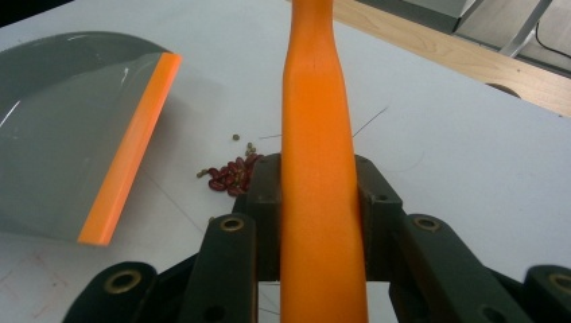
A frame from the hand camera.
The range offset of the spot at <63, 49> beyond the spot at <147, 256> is 1.8 inches.
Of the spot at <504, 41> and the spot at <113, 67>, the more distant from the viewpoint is the spot at <504, 41>.
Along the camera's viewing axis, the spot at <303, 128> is 3.8 inches out.
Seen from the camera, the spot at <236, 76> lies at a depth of 12.6 inches.
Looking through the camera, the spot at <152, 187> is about 9.4 inches away.
